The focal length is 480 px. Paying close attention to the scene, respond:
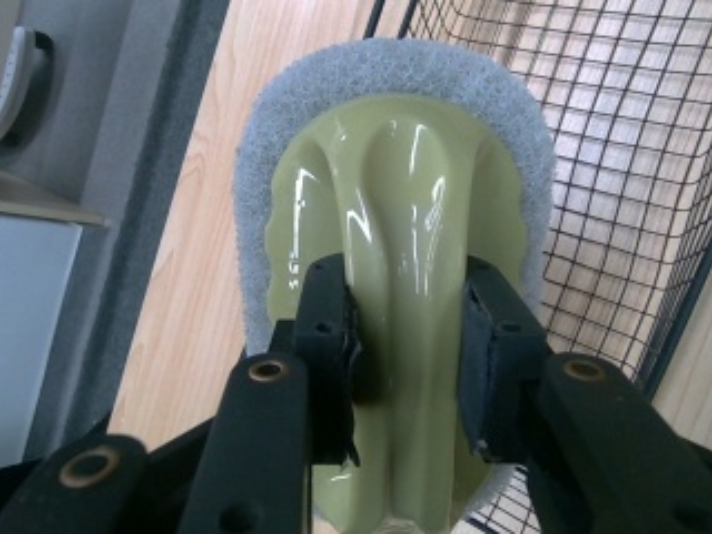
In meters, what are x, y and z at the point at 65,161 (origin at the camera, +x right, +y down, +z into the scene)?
(-0.942, -0.343, 1.544)

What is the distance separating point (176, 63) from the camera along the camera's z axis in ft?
4.351

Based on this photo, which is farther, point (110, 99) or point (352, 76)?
point (110, 99)

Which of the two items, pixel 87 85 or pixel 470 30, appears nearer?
pixel 470 30

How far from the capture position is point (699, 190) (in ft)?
0.764

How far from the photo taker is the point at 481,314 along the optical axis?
0.270ft

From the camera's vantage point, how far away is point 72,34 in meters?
1.563

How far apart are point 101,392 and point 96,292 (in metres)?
0.296

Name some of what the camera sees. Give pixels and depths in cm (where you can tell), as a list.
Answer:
- wire basket [659, 134]
- scrubber [401, 167]: 8.8 cm

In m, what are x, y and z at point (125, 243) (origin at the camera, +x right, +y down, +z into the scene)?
(-0.669, -0.068, 1.388)

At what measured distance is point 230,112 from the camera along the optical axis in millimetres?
376

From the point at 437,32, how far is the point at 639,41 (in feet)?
0.363

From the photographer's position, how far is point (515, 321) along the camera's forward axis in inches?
3.10

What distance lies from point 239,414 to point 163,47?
153.6 centimetres

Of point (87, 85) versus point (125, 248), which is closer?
point (125, 248)

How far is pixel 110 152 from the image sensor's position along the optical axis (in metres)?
1.443

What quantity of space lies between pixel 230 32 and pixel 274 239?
32.9 centimetres

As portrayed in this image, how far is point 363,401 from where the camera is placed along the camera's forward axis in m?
0.092
